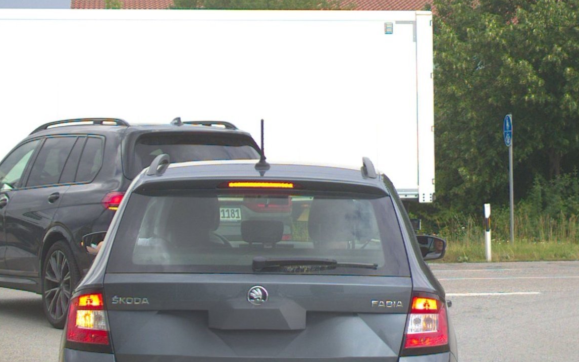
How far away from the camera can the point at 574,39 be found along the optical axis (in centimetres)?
3821

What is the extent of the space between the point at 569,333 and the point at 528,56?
2374cm

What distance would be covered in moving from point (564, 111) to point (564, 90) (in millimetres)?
883

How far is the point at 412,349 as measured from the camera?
21.4 ft

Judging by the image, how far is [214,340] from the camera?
6628 millimetres

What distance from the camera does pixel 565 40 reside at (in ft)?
125

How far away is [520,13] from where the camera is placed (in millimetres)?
40341

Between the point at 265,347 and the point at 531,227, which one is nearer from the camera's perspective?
the point at 265,347

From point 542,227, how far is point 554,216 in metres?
0.85

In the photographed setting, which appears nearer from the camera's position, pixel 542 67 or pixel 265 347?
pixel 265 347

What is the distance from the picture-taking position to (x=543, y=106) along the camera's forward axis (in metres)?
37.8

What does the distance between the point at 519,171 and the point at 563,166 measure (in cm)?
158

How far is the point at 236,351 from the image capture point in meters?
6.51

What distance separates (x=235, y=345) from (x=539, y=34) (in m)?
31.6

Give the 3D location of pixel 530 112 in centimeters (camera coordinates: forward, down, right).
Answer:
(3834, -151, 537)

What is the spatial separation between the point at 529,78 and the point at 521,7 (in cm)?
296

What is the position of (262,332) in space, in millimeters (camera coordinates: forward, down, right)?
(6509, 567, -102)

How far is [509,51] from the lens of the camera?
37836 millimetres

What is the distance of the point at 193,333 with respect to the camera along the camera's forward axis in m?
6.31

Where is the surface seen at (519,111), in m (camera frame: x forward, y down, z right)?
(38.40, -1.53, 5.13)
